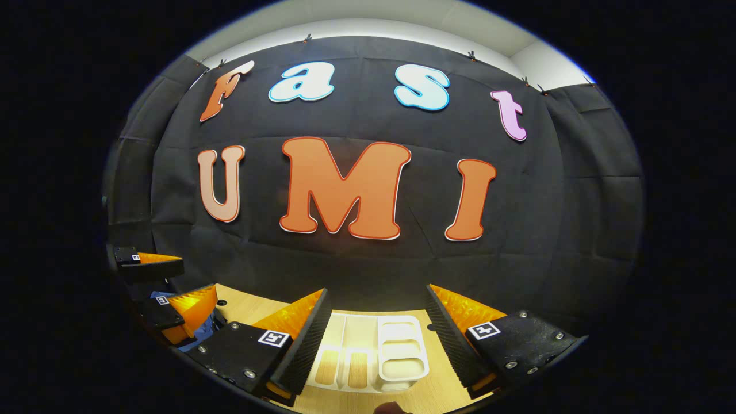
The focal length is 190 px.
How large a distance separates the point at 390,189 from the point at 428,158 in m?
0.148

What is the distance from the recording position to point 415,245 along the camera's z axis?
1.796 feet

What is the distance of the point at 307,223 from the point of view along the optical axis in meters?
0.530

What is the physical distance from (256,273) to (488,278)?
3.027 feet

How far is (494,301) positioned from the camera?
61.4 cm

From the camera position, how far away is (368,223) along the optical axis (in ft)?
1.725

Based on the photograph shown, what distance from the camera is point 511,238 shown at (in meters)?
0.542

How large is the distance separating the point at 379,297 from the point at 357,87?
803 millimetres

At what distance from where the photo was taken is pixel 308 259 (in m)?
0.570

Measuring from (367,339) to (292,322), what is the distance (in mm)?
458

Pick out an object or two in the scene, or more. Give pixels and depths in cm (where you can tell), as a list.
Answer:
- blue fabric (198, 338)
- bookshelf (373, 350): 39.3 cm

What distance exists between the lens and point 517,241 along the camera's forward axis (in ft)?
1.784

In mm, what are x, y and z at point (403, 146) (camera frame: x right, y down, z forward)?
(92, -202, 474)

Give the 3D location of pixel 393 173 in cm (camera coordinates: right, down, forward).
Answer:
(6.4, -11.7, 48.7)

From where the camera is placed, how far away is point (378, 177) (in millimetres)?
490

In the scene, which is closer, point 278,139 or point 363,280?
point 278,139

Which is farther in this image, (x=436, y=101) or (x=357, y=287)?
(x=357, y=287)
